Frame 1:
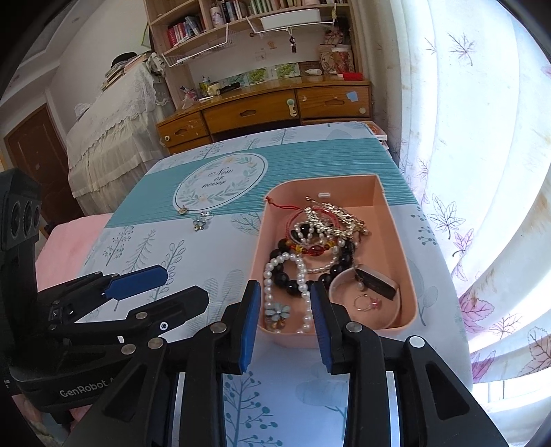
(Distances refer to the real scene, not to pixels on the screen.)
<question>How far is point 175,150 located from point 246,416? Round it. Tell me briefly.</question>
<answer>That's roughly 1.34m.</answer>
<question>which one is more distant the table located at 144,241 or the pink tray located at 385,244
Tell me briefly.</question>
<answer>The table.</answer>
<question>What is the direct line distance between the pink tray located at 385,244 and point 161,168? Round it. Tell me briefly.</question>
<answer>Around 0.62m.</answer>
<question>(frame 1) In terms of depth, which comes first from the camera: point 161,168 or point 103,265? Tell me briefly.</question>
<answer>Pretty sure it's point 103,265.</answer>
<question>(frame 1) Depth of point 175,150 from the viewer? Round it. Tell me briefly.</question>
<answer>Roughly 1.09m from the viewpoint.</answer>
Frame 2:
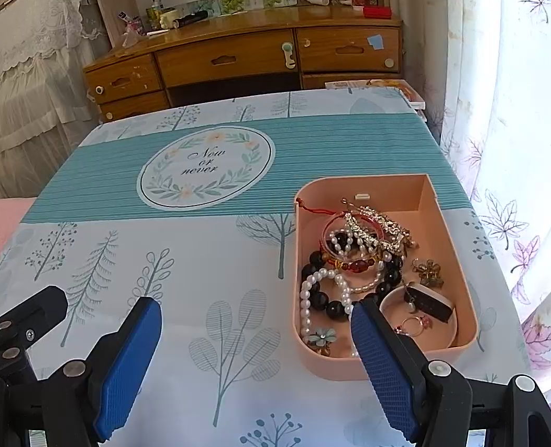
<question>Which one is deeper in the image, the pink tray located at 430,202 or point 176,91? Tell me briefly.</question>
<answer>Point 176,91 is more distant.</answer>
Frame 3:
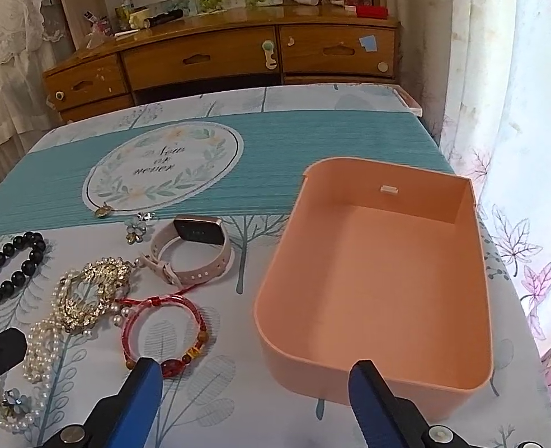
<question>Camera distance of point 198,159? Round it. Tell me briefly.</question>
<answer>Its depth is about 0.39m.</answer>
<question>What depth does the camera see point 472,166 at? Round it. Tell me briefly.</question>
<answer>I'd estimate 0.57m.</answer>
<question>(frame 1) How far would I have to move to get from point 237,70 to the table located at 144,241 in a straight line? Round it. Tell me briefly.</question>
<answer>That's roughly 1.44m.</answer>
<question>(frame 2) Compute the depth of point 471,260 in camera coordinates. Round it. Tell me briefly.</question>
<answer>Roughly 0.27m from the viewpoint.</answer>
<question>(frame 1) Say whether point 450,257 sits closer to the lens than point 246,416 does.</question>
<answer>no</answer>
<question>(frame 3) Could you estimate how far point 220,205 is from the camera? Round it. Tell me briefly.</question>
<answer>Approximately 0.32m.</answer>
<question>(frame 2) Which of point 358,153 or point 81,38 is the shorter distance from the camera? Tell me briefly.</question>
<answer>Point 358,153 is nearer.</answer>
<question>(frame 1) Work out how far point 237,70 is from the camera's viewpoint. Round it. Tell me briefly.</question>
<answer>Looks like 1.12m.</answer>
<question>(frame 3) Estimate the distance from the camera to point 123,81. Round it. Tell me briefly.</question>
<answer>Around 0.99m.</answer>
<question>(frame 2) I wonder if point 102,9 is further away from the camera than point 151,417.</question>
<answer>yes</answer>
